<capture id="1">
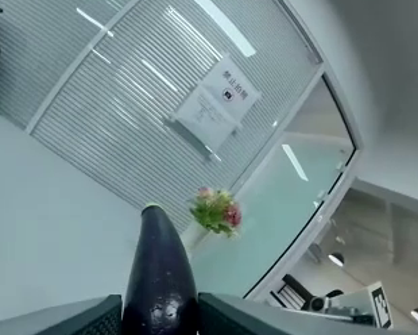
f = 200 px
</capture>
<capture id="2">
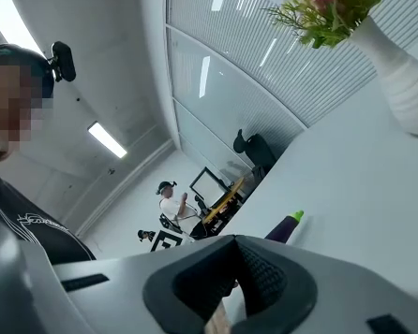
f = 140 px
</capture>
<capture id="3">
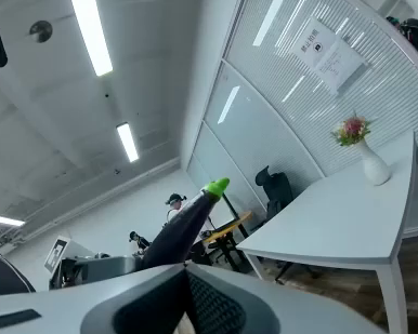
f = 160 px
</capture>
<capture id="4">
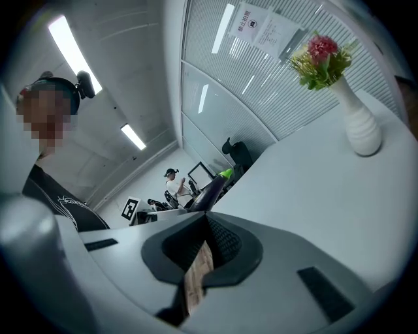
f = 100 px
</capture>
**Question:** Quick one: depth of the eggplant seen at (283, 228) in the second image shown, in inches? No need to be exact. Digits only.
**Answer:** 9

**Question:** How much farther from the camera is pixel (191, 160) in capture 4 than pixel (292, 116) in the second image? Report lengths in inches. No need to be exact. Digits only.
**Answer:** 131

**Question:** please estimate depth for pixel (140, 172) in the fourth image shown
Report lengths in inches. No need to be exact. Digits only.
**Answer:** 144

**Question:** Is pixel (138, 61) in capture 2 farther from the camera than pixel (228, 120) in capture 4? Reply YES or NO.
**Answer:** YES

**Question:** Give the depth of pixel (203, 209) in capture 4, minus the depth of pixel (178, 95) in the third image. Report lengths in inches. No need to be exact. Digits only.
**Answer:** -118

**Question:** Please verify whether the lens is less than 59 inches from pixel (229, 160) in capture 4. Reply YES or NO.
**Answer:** NO

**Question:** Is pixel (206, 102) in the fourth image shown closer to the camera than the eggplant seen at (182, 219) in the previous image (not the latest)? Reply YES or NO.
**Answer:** NO

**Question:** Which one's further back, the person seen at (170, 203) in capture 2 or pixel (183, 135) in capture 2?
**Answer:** pixel (183, 135) in capture 2

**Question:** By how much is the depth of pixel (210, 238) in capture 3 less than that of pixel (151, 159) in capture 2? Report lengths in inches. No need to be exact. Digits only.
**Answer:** 73

